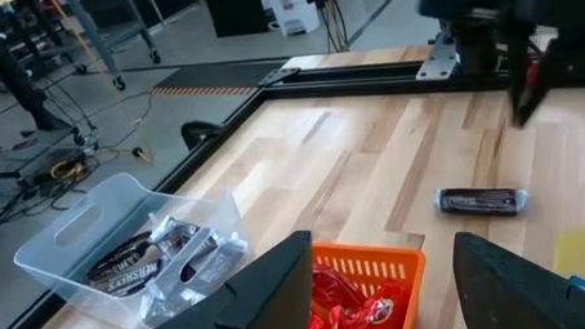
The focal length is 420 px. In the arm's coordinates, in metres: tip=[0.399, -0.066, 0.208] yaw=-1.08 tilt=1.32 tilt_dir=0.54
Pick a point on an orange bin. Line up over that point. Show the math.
Orange bin: pixel (373, 265)
Where the gripper would land: below the picture
Error right in the picture ≈ -0.022 m
Error up in the picture ≈ 0.154 m
Picture right, in the arm's axes = (cos(yaw), sin(yaw)) = (cos(-1.08), sin(-1.08)) = (0.471, -0.882)
Picture up, in the arm's axes = (-sin(yaw), cos(yaw)) = (0.882, 0.471)
Move = error right × picture right + error up × picture up = -0.022 × (0.471, -0.882) + 0.154 × (0.882, 0.471) = (0.125, 0.092) m
Target = tip + move = (0.399, -0.066) + (0.125, 0.092) = (0.524, 0.026) m
Length of the move = √(0.125² + 0.092²) = 0.155 m
Lined up already (within 0.02 m)? 0.155 ≥ 0.02, so no
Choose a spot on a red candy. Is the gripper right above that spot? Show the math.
Red candy: pixel (366, 325)
Where the gripper would land: below the picture
Error right in the picture ≈ -0.028 m
Error up in the picture ≈ 0.094 m
Picture right, in the arm's axes = (cos(yaw), sin(yaw)) = (cos(-1.08), sin(-1.08)) = (0.471, -0.882)
Picture up, in the arm's axes = (-sin(yaw), cos(yaw)) = (0.882, 0.471)
Move = error right × picture right + error up × picture up = -0.028 × (0.471, -0.882) + 0.094 × (0.882, 0.471) = (0.070, 0.069) m
Target = tip + move = (0.399, -0.066) + (0.070, 0.069) = (0.469, 0.003) m
Length of the move = √(0.070² + 0.069²) = 0.098 m
Lined up (within 0.02 m)? 0.098 ≥ 0.02, so no
